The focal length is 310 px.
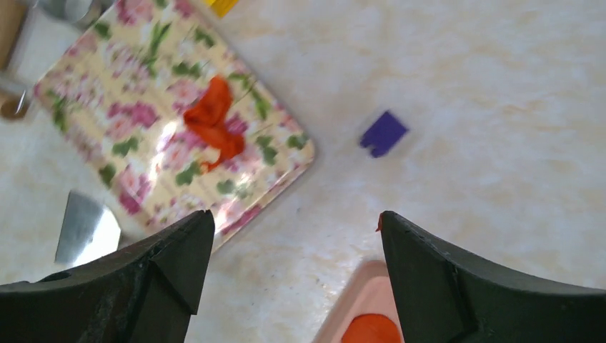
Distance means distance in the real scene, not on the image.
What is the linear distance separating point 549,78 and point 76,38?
56.1 centimetres

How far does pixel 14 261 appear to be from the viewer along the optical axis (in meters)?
0.386

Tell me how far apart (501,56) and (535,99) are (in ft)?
0.199

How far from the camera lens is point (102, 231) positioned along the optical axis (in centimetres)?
37.7

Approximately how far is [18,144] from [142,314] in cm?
44.3

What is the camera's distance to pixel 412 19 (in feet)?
1.144

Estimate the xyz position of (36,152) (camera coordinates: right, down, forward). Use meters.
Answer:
(-0.335, -0.027, 0.384)

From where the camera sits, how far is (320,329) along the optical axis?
1.168 feet

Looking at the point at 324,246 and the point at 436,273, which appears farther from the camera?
the point at 324,246

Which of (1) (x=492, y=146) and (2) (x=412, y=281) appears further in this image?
(1) (x=492, y=146)

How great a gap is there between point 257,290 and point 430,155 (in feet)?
0.829

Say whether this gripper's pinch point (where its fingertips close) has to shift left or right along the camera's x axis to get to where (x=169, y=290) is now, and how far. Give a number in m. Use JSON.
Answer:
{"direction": "left", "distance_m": 0.040}

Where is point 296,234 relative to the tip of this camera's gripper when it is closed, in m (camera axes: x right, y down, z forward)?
(-0.003, 0.049, 0.210)

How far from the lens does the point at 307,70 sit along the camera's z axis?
0.358 meters

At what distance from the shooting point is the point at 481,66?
0.343m

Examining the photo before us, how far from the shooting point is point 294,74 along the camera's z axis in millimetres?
359

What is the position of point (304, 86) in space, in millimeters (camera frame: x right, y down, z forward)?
(2, -102, 358)

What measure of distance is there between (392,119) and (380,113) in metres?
0.035

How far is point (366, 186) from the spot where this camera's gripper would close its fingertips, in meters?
0.218

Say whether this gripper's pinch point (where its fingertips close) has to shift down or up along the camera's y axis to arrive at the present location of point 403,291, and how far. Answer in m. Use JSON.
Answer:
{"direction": "down", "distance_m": 0.024}

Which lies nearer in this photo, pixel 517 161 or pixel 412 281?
pixel 412 281

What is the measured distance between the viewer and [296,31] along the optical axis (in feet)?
1.176

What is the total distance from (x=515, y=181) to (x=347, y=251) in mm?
202

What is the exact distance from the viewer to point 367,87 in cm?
35.3

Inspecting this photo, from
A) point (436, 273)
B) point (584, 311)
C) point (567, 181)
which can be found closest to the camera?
point (584, 311)

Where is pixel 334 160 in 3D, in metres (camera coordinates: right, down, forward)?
(0.035, -0.015, 0.356)

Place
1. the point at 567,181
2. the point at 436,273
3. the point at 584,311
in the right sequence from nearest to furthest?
the point at 584,311 < the point at 436,273 < the point at 567,181
